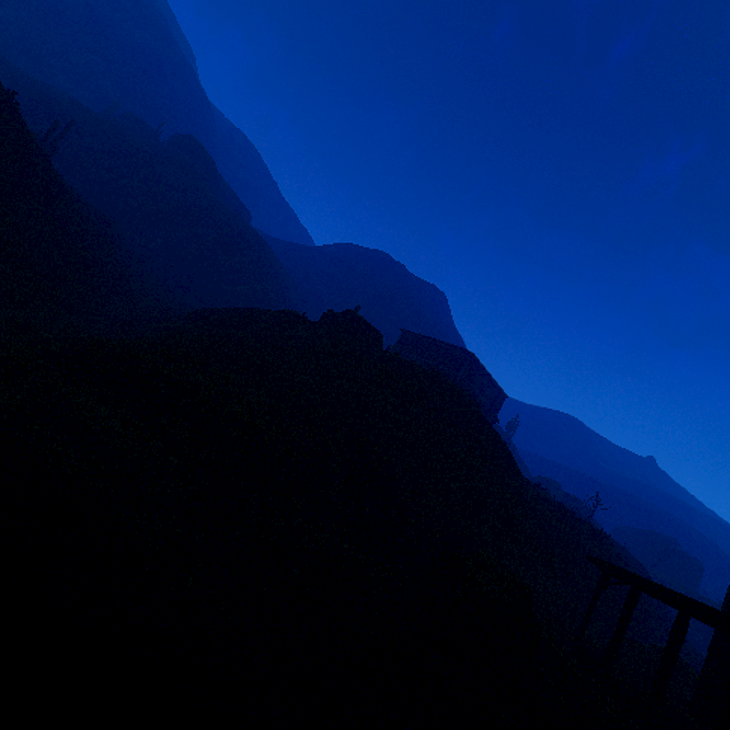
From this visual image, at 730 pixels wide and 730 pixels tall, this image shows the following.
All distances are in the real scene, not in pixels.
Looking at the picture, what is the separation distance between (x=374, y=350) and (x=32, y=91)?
53.3 metres

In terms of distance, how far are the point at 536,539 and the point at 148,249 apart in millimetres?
42674

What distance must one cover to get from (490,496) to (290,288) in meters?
49.4

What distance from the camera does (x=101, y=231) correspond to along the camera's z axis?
1451 inches

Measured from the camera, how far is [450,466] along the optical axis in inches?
876

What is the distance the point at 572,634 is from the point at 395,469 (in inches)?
354

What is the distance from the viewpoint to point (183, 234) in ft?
173

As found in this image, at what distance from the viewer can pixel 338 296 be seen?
79107 millimetres

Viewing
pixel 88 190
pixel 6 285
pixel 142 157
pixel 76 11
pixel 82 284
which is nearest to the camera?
pixel 6 285

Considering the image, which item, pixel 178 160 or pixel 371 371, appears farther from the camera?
pixel 178 160

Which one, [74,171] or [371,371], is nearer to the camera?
[371,371]

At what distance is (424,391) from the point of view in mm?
24858

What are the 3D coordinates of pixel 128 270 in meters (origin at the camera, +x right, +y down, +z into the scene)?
(-18.28, -7.44, 37.89)

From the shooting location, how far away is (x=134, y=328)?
1137 inches

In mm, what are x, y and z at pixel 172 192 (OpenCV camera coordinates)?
(-21726, -19689, 54260)

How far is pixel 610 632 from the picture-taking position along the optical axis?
84.0 feet

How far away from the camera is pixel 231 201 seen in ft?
233

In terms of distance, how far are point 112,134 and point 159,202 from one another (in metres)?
10.2

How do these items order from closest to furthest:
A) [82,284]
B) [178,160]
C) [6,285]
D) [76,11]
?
[6,285] < [82,284] < [178,160] < [76,11]

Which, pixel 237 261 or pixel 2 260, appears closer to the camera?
pixel 2 260

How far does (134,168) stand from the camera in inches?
2079

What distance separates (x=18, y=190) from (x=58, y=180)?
7.76m

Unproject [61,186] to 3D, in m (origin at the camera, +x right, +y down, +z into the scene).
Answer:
(-19.24, -11.42, 30.69)
